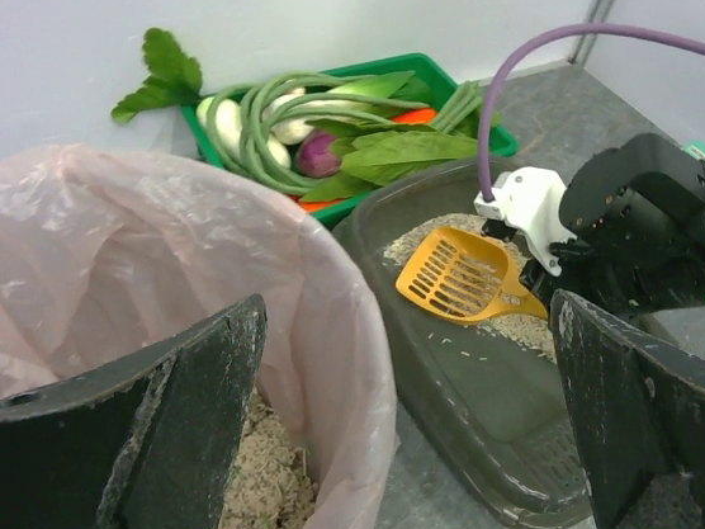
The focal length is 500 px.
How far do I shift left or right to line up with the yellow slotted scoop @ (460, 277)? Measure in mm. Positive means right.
+57

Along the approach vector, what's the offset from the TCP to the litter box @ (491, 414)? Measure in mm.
102

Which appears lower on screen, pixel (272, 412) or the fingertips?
pixel (272, 412)

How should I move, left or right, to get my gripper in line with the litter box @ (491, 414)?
right

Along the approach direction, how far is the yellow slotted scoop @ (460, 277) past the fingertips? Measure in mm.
249

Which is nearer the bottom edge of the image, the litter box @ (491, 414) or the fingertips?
the litter box @ (491, 414)

